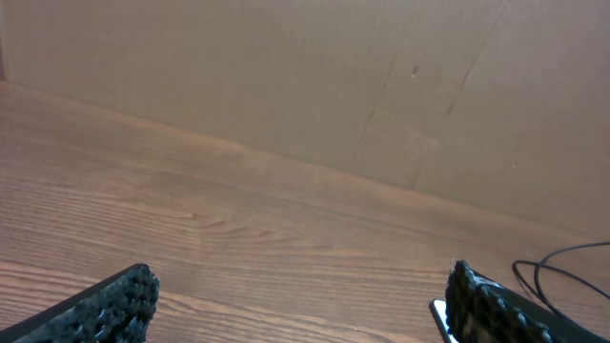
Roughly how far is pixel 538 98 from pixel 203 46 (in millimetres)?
650

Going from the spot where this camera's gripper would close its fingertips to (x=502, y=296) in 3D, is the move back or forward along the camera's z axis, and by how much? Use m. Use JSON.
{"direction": "back", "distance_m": 0.022}

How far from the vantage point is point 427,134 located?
0.633 metres

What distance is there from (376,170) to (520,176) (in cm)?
32.8

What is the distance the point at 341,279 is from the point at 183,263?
0.593 feet

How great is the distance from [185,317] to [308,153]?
422 millimetres

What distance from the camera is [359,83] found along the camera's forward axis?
58.4 centimetres

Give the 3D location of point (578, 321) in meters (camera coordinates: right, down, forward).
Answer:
(0.385, 0.212, 0.435)

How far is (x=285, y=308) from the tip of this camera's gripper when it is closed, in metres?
0.241

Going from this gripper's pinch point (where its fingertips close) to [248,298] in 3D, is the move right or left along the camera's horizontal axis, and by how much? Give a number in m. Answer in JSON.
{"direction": "left", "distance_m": 0.057}

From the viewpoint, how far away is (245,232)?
0.393 meters

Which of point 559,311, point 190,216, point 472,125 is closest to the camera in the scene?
point 190,216

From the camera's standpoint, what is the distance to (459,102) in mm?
606

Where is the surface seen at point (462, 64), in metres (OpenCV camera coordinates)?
(0.293, -0.201, 0.574)

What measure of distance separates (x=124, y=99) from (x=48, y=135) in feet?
0.528

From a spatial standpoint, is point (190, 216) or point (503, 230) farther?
point (503, 230)

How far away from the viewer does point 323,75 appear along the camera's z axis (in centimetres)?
57.6

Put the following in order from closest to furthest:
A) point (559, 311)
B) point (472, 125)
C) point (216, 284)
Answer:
point (216, 284) → point (559, 311) → point (472, 125)

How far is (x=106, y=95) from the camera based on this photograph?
582mm

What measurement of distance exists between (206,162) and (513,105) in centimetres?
59.9

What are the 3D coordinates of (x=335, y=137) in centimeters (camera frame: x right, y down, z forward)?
(5.9, -7.0, 62.9)

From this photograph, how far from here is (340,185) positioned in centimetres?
59.6

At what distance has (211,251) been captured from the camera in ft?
1.148

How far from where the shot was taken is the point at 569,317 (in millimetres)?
435

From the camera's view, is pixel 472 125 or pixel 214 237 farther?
pixel 472 125

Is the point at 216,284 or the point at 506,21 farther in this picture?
the point at 506,21

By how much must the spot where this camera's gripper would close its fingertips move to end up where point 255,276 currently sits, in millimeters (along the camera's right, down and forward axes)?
(-53, 80, 241)
